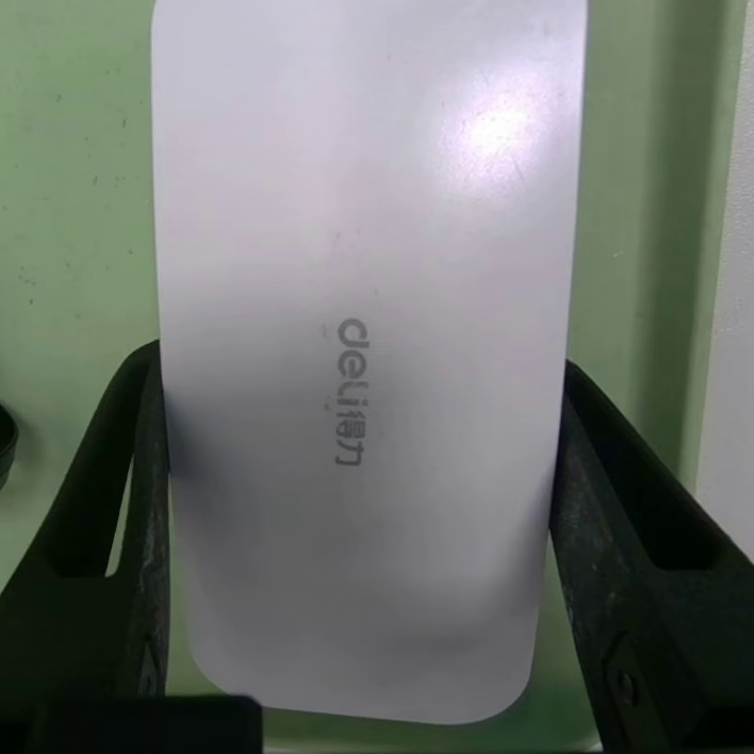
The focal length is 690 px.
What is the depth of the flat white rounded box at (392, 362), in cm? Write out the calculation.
Actual span ≈ 5.8 cm
Edges: (162, 362), (563, 362)
Span in the image = 563 - 162 = 401 px
Depth = focal length · actual span / span in the image = 690 · 5.8 / 401 = 10.0 cm
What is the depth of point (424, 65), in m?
0.088
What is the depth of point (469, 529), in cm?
10.3
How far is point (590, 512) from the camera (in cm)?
8.6
